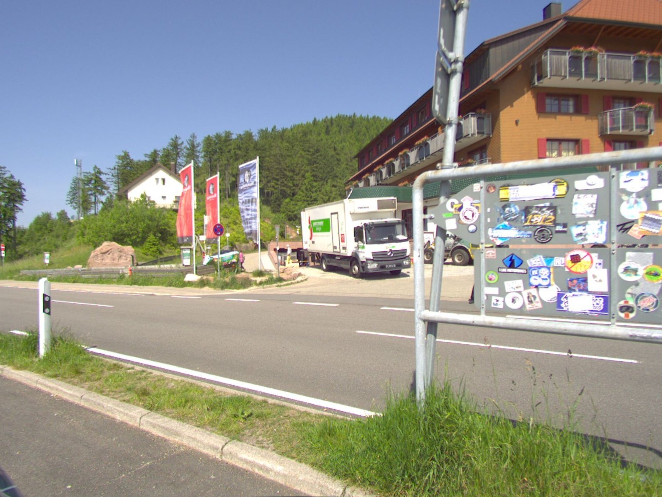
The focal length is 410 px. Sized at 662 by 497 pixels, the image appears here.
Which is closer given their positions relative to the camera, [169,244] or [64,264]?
[64,264]

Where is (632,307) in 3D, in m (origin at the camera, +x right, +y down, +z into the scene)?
(1.37, 0.26, 1.99)

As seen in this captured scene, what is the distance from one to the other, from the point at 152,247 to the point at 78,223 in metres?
13.5

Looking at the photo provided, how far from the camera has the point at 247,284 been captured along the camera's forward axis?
18107 millimetres

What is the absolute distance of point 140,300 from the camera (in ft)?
51.1

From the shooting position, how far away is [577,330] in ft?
25.4

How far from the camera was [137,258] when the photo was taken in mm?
38100

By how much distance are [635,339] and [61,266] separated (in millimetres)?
40032

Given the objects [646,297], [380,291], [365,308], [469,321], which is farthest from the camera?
[380,291]

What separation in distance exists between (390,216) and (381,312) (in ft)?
34.5

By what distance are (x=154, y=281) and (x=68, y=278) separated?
10.2 m

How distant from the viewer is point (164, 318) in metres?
9.85

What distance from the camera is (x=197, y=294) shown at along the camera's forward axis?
17.9 meters

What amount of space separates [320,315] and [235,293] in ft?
27.6

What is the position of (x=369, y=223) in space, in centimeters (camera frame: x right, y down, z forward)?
(173, -111, 1880)

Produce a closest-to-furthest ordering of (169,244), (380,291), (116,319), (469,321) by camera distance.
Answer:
1. (469,321)
2. (116,319)
3. (380,291)
4. (169,244)

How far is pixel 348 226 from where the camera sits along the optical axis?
1973cm

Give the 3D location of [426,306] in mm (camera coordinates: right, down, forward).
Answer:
(2628, 1551, 11656)

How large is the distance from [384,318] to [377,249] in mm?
8846

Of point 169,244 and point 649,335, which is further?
point 169,244

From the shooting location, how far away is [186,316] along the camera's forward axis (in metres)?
10.0

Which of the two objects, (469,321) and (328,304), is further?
(328,304)

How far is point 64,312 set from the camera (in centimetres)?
1107
